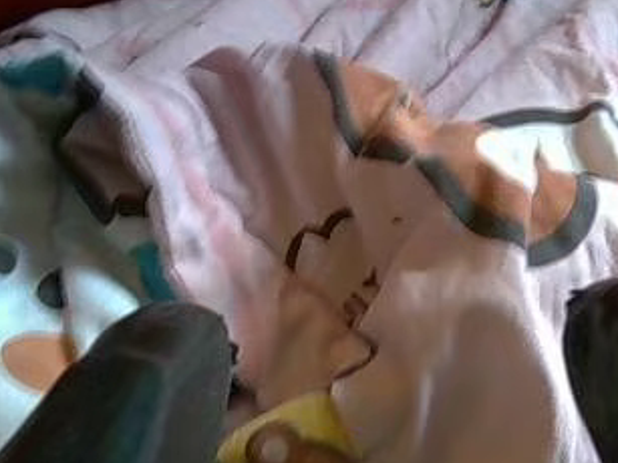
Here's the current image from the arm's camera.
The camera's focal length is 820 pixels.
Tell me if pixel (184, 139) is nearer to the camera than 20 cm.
no
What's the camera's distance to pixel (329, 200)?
33.3 cm
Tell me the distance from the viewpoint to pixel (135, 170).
30.4 cm
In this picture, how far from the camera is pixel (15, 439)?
6.7 cm
